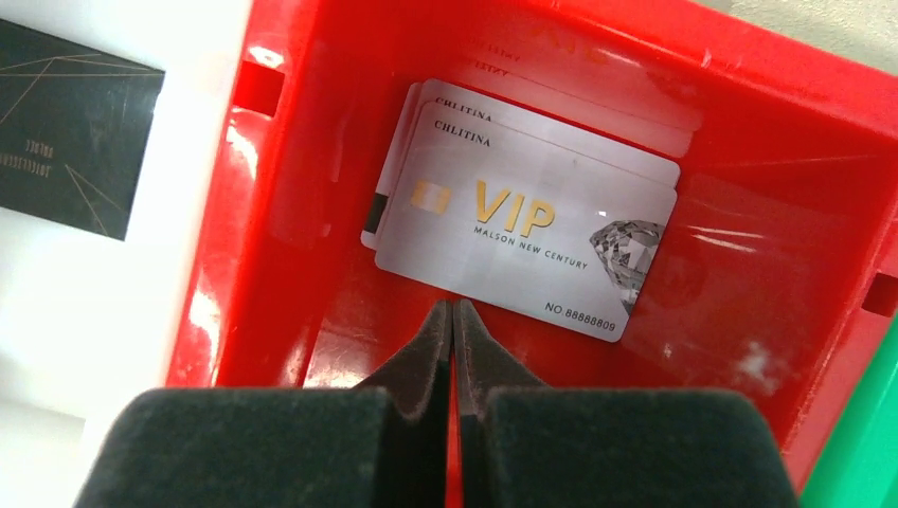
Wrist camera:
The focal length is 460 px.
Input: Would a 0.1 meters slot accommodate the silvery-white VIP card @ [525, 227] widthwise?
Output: Yes.
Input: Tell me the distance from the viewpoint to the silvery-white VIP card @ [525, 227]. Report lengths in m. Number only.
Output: 0.146
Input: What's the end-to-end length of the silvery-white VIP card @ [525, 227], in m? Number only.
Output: 0.085
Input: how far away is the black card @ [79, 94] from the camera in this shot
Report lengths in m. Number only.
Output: 0.137
